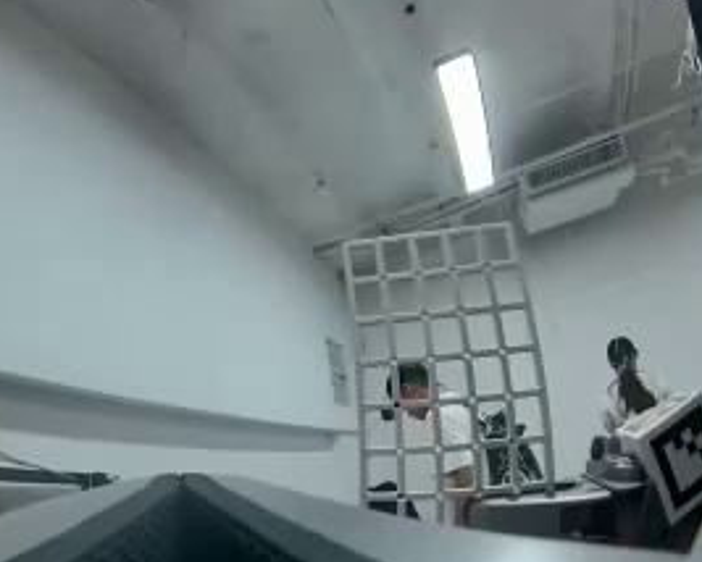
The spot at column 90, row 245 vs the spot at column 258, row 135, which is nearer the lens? the spot at column 90, row 245
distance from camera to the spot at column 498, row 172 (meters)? 3.40 metres
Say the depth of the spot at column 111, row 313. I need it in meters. 1.23 metres
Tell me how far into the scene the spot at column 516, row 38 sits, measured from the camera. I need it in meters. 2.39 metres
